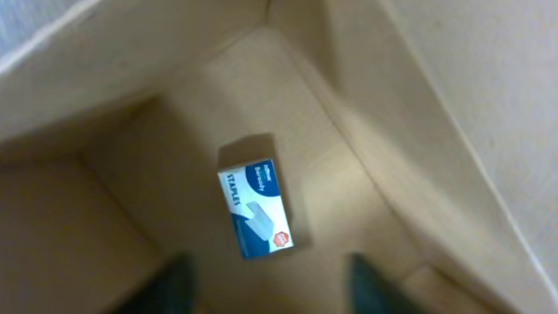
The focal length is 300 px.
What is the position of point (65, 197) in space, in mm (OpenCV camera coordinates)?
(-101, 19, 140)

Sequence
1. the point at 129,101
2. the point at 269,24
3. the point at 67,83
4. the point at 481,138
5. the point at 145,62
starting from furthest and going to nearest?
the point at 481,138
the point at 269,24
the point at 129,101
the point at 145,62
the point at 67,83

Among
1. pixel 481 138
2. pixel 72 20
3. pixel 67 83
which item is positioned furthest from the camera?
pixel 481 138

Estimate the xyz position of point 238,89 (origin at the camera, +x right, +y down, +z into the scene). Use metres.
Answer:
(-0.024, -0.039, 0.174)

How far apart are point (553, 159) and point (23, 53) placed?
282mm

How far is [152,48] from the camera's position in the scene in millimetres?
109

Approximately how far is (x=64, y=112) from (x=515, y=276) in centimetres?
17.3

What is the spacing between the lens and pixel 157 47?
11.1 centimetres

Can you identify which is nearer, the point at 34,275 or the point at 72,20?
the point at 72,20

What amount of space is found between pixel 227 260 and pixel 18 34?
170 mm

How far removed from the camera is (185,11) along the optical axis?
101 mm

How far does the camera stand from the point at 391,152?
138 millimetres

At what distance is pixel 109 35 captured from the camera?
0.084 m

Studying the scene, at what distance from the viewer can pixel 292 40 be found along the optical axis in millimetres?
160

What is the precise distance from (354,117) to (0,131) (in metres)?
0.137

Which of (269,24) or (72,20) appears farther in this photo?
(269,24)

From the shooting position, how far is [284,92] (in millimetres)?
177

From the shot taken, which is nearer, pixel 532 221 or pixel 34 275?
pixel 34 275

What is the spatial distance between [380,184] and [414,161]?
0.062m

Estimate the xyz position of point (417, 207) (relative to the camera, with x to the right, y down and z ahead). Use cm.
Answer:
(6.9, 2.5, 15.2)

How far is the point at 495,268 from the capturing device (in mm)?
119

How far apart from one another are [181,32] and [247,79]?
0.207 feet

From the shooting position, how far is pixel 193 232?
0.181 m
